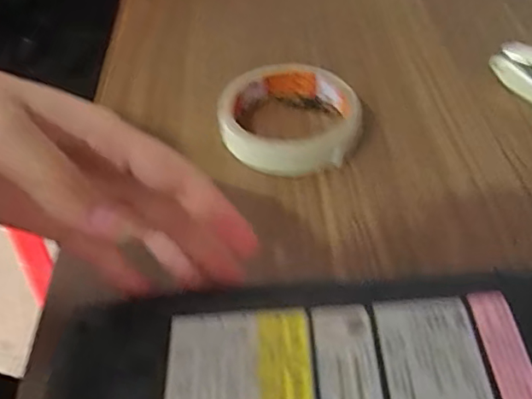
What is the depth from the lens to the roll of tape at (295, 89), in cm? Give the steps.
Opposite edges: (216, 117), (362, 117)
True span across the view ≈ 9.5 cm
Apparent span = 362 − 216 = 146 px
Focal length ≈ 550 px
Depth = focal length × true span ÷ apparent span = 550 × 9.5 ÷ 146 = 35.8 cm
